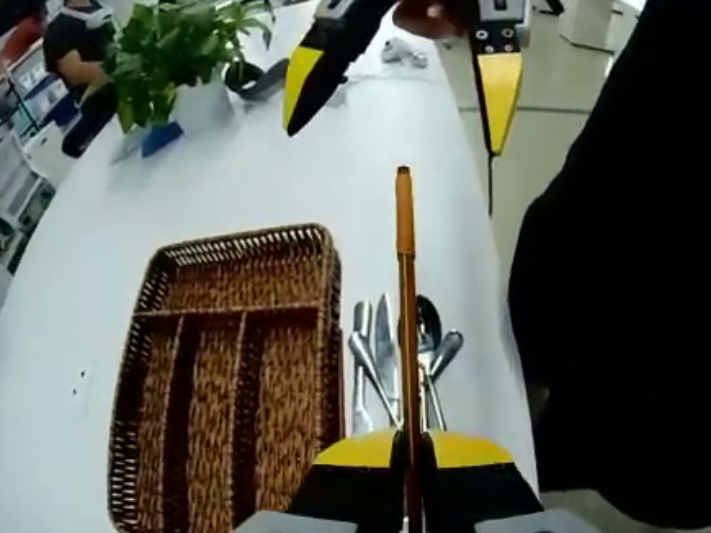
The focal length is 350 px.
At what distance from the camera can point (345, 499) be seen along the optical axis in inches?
2.66

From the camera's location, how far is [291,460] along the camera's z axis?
0.283 metres

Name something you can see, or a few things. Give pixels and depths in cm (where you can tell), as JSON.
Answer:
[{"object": "wicker tray", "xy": [232, 381]}, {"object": "table", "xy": [236, 177], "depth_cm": 54.2}, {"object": "green plant", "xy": [178, 38], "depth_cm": 46.5}, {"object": "long stick-like utensil", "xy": [404, 308]}]

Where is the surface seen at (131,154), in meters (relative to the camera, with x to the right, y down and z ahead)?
(-0.590, -0.293, 0.725)

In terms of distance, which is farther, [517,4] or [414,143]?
[414,143]

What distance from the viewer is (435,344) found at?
0.321 m

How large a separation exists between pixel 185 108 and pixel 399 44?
494 millimetres

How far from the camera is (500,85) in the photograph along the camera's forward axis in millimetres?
128

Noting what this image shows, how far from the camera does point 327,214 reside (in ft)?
1.476

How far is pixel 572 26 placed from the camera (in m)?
2.061

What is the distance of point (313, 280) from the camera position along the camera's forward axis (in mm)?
391

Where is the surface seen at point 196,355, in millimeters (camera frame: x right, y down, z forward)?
(-185, 99, 359)

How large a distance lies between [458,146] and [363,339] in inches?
13.00

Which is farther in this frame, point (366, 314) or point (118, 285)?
point (118, 285)

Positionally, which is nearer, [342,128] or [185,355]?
[185,355]

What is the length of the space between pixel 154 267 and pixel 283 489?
31.6 cm

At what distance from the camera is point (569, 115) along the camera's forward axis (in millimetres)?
1599

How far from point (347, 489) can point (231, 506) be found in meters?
0.243
